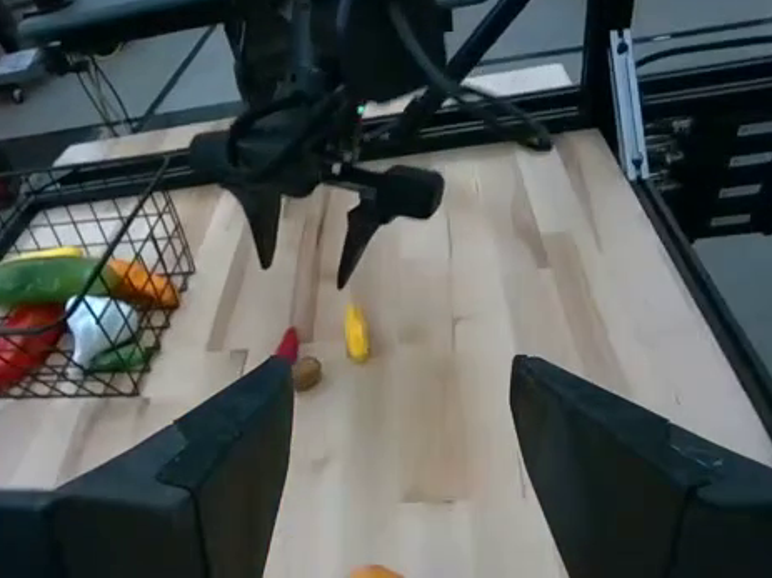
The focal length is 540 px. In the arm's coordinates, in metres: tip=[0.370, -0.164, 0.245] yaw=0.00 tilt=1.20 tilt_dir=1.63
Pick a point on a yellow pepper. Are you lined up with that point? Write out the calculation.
Yellow pepper: pixel (357, 332)
Spot straight below the gripper: below the picture
Error right in the picture ≈ -0.045 m
Error up in the picture ≈ 0.236 m
Picture right, in the arm's axes = (cos(yaw), sin(yaw)) = (cos(0.00), sin(0.00)) = (1.000, 0.000)
Picture up, in the arm's axes = (-sin(yaw), cos(yaw)) = (0.000, 1.000)
Move = error right · picture right + error up · picture up = -0.045 · (1.000, 0.000) + 0.236 · (0.000, 1.000) = (-0.045, 0.236) m
Goal = tip + move = (0.370, -0.164) + (-0.045, 0.236) = (0.325, 0.072) m
Distance to move = √((-0.045)² + 0.236²) = 0.240 m
Lined up (within 0.02 m)? 0.240 ≥ 0.02, so no
